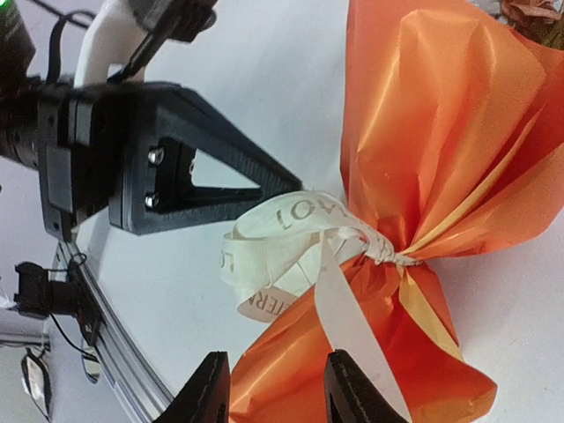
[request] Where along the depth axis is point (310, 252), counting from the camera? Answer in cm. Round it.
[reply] 13 cm.
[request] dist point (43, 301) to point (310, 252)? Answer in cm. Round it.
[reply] 49 cm.
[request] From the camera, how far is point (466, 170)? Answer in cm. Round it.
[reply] 11 cm.
